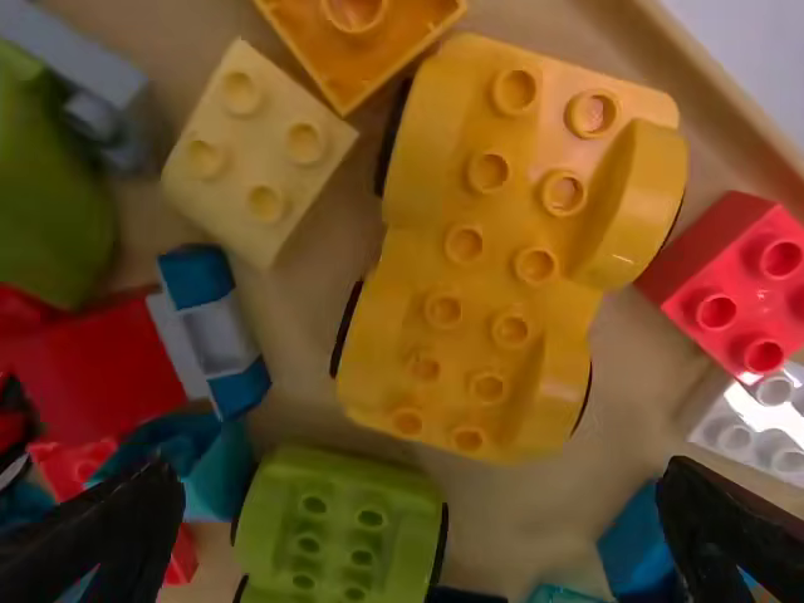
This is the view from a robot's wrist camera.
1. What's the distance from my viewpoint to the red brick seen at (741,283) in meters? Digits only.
0.107
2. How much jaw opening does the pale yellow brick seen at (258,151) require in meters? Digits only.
0.033
